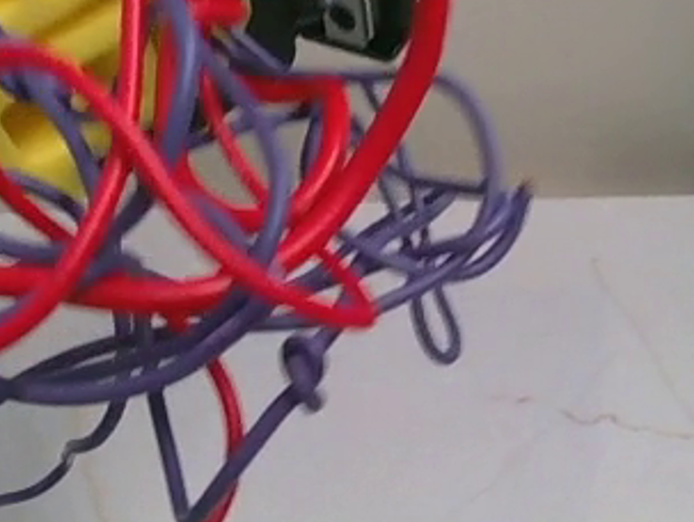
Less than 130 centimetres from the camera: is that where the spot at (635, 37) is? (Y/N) Y
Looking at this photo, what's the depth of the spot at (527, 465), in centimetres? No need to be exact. About 38 centimetres.
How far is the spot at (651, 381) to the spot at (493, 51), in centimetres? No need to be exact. roughly 26 centimetres
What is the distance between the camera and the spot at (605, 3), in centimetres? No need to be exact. The camera is 56 centimetres from the spot at (605, 3).
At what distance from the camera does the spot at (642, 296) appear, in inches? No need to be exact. 19 inches or so.
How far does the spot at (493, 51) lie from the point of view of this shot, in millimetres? Maybe 591 millimetres.
